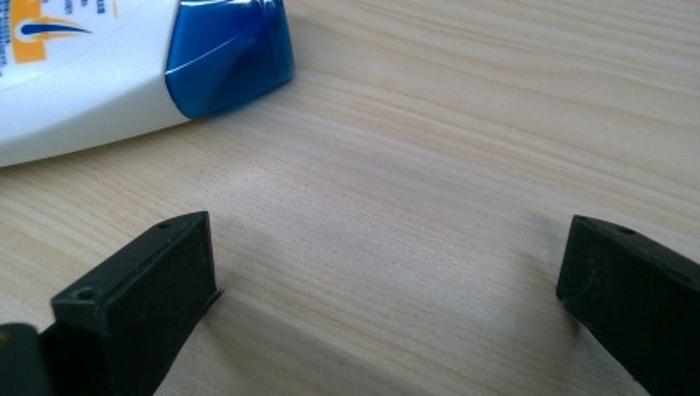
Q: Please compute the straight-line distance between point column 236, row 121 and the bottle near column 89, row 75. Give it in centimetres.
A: Approx. 4.2 cm
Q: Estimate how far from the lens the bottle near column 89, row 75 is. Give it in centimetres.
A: Approx. 9.2 cm
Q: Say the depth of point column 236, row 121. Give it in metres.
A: Approx. 0.122 m
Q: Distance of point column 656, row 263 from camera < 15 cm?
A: Yes
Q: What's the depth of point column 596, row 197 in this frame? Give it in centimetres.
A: Approx. 10.9 cm
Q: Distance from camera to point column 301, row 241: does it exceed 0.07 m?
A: Yes
